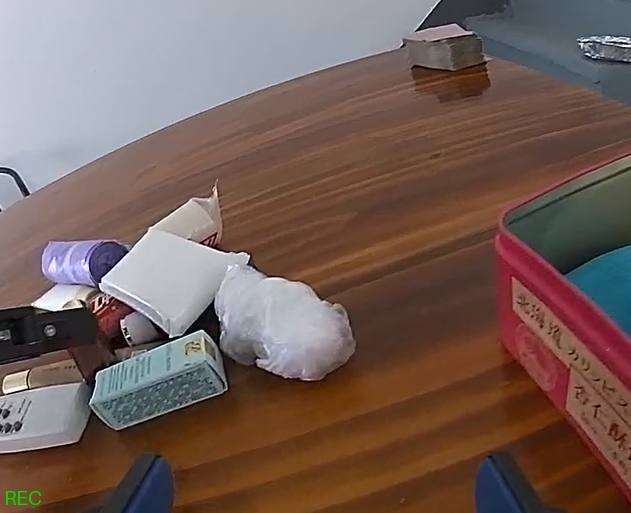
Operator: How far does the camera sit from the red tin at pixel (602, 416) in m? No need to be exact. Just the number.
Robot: 0.14
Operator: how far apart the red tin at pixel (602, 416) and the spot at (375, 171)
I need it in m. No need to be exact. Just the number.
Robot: 0.28
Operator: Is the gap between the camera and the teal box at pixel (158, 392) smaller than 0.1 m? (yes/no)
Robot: No.
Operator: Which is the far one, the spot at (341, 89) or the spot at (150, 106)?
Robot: spot at (150, 106)
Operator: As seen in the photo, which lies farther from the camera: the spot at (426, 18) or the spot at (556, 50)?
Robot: spot at (426, 18)
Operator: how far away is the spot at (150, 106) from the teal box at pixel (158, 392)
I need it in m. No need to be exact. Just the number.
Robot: 1.82
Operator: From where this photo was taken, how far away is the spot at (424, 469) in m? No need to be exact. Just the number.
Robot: 0.17
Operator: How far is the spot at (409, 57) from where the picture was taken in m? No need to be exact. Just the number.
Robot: 0.70
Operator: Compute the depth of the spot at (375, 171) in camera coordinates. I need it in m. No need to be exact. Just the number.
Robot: 0.39
